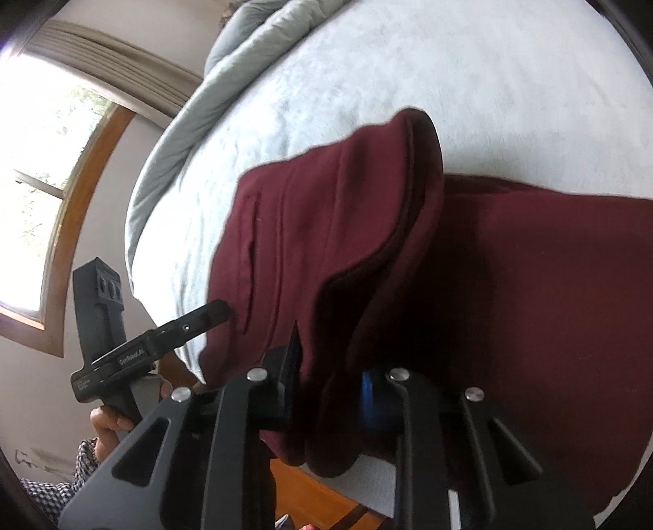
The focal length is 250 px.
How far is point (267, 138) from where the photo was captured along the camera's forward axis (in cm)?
36.0

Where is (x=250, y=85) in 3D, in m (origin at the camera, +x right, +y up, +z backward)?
(-0.234, 0.546, -0.589)

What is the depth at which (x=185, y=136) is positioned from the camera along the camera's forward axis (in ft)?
1.948

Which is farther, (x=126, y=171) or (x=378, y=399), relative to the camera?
(x=126, y=171)

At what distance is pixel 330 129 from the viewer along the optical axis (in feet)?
0.888

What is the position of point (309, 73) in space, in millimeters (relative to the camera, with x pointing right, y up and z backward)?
(-36, 382, -389)

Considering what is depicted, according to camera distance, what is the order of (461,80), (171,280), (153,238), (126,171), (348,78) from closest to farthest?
(461,80), (348,78), (171,280), (153,238), (126,171)

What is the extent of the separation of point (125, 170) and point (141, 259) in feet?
2.652

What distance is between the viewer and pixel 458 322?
0.113 metres

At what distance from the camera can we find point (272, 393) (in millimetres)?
76

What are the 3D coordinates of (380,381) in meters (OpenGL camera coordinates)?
(0.019, -0.040, -0.080)

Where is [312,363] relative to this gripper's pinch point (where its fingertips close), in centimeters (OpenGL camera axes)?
(-0.7, -0.1, 3.7)

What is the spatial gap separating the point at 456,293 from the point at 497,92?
0.197 meters

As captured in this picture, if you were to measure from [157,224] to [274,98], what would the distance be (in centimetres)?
46.3

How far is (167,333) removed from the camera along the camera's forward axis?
15.6cm

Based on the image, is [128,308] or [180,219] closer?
[180,219]

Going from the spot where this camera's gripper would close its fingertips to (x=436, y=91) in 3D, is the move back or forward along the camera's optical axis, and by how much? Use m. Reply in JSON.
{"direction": "forward", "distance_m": 0.064}

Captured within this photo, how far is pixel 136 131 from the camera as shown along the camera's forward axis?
0.939 m

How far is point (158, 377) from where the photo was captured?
16.6cm

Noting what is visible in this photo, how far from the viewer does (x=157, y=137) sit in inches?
40.50

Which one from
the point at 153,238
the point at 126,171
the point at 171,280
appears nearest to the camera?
the point at 171,280

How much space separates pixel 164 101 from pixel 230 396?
152.8cm

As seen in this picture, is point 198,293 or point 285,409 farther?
point 198,293

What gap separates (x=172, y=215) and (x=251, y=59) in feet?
1.683

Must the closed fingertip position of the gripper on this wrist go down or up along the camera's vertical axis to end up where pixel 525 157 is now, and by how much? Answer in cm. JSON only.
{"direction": "up", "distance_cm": 11.3}

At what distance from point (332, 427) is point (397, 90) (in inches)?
12.37

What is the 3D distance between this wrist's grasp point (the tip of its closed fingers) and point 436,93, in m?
0.246
